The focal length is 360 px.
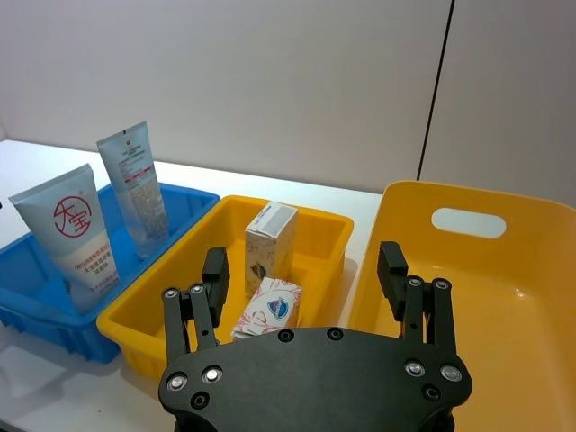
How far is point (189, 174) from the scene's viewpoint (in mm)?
683

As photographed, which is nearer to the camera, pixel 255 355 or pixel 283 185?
pixel 255 355

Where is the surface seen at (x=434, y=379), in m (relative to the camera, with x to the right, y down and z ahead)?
(0.043, 0.049, 0.104)

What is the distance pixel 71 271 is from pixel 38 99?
616mm

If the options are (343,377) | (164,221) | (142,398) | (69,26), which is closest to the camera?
(343,377)

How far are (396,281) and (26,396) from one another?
0.365m

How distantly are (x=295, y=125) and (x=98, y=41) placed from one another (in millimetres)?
383

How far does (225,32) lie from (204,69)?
0.238ft

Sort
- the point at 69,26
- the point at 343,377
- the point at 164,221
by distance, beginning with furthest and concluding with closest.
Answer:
1. the point at 69,26
2. the point at 164,221
3. the point at 343,377

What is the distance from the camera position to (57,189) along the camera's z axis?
294 mm

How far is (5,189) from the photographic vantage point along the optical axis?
65.1cm

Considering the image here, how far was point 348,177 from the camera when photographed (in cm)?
61.9

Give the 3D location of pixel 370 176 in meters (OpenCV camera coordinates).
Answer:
(0.138, -0.066, 0.606)

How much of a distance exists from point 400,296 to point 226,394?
0.084m

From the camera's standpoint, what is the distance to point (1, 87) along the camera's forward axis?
0.764 metres

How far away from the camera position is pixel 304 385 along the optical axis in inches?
4.11

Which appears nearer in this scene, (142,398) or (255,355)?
(255,355)

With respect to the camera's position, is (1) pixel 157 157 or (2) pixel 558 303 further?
(1) pixel 157 157

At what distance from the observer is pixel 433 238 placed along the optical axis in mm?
433

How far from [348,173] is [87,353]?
1.489ft

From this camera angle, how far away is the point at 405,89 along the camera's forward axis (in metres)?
0.501

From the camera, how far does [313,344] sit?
0.382 feet

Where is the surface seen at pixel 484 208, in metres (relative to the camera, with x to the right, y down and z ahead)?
(0.218, -0.008, 0.394)
